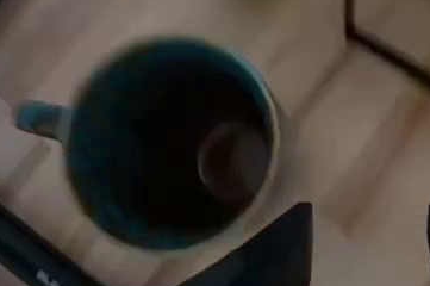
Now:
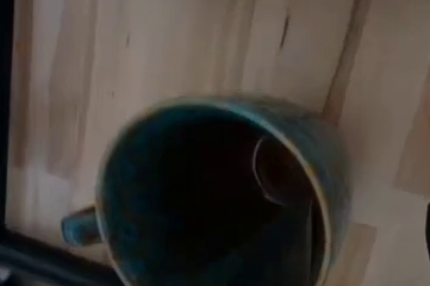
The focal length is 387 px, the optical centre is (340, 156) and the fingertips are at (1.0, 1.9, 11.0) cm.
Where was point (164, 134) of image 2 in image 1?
[171, 65]
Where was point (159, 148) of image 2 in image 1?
[163, 76]
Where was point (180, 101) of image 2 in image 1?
[202, 38]
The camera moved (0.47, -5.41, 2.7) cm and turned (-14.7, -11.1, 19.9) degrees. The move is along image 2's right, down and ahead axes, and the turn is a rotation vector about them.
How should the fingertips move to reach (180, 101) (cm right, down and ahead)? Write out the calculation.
Same point in image 1: (202, 38)
Lens distortion: small
Without the rotation = (202, 38) rotated by (14.7, 11.1, -19.9) degrees = (222, -23)
Disparity in y = -23 − 101 = -124 px
Pixels from centre = -23 − 156 = -179 px
Depth = (focal length × move down − pixels from centre × move ahead) ÷ disparity = (387 × (-5.41) − (-179) × 2.7) ÷ (-124) = (-2093.67 − (-483.3)) ÷ (-124) = -1610.37 ÷ (-124) = 13.0 cm
Right of the camera = (x − centre x) × depth ÷ focal length = (180 − 340) × 13.0 ÷ 387 = -5.4 cm
Down from the camera = (y − centre y) × depth ÷ focal length = (101 − 156) × 13.0 ÷ 387 = -1.8 cm
From the fingertips = (right, down, depth) − fingertips = (-5.4, -1.8, 13.0) − (1.0, 1.9, 11.0) = (-6.4, -3.7, 2.0) cm
If I closed now, would that point be between the fingertips? no
